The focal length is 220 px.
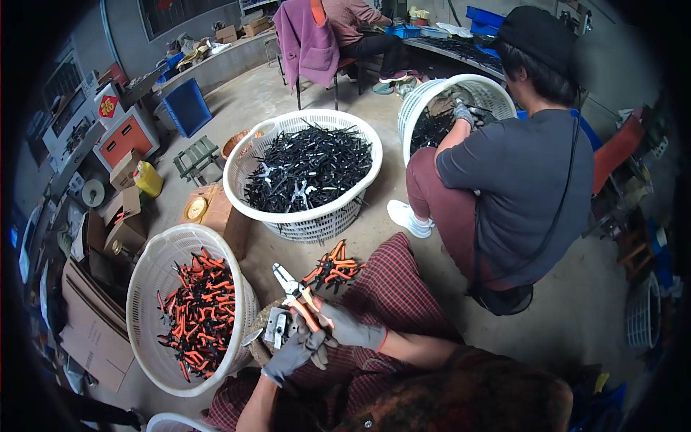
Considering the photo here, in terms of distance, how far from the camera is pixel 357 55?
4.139ft

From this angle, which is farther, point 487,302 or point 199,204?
point 199,204

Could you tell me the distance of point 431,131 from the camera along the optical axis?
1.056m

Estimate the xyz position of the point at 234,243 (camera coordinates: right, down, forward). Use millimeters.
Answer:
(-512, 83, 871)

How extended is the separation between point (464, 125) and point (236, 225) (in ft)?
3.283

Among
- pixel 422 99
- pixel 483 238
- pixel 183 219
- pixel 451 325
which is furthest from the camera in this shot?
pixel 183 219

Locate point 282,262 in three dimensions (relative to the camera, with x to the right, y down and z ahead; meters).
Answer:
(-0.315, 0.169, 0.961)

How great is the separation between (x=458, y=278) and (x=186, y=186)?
5.911 ft

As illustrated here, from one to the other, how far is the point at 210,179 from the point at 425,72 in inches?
98.05

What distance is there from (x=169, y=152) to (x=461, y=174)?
7.842 ft

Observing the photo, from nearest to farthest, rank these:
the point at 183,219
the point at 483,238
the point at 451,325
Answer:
the point at 451,325 < the point at 483,238 < the point at 183,219

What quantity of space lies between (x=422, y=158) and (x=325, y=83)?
1104 millimetres

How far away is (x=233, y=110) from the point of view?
1773 mm

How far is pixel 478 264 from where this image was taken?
0.562 metres

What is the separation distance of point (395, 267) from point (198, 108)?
7.514 ft

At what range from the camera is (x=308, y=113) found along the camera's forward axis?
1.030 metres

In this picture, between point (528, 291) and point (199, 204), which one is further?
point (199, 204)

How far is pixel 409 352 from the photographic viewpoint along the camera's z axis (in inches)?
13.59

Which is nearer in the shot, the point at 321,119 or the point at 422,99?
the point at 422,99

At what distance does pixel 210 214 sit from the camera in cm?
84.9

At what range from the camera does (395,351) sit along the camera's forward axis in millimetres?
351

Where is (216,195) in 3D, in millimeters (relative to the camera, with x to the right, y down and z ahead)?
(-633, -140, 894)

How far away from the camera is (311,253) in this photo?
0.970 m
